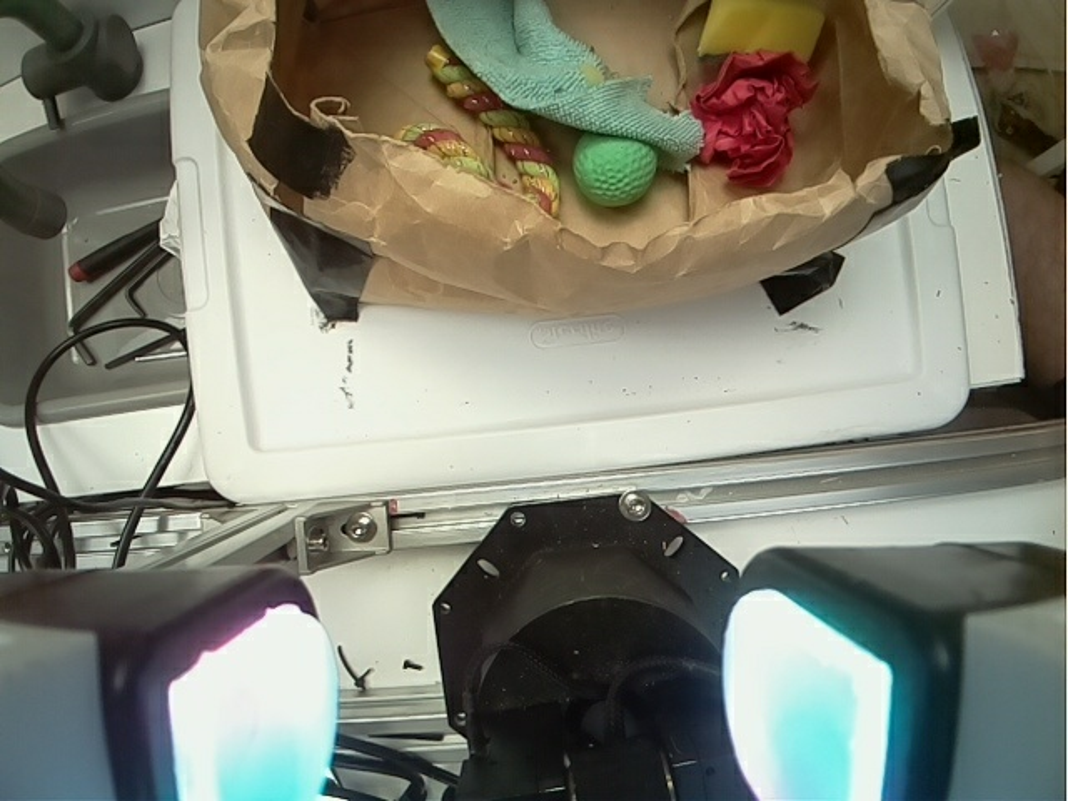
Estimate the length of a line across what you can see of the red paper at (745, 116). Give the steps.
Real size ~ 5.4 cm
Edges: (727, 169), (767, 53)
Apparent size = sqrt((767 - 727)**2 + (169 - 53)**2) = 123 px
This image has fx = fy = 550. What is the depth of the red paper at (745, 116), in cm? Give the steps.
Depth = focal length * real size / apparent size = 550 * 5.4 / 123 = 24.1 cm
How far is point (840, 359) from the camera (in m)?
0.285
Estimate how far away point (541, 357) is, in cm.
30.1
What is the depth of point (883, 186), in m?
0.161
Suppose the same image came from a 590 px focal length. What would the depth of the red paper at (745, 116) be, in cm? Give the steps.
Depth = focal length * real size / apparent size = 590 * 5.4 / 123 = 25.9 cm
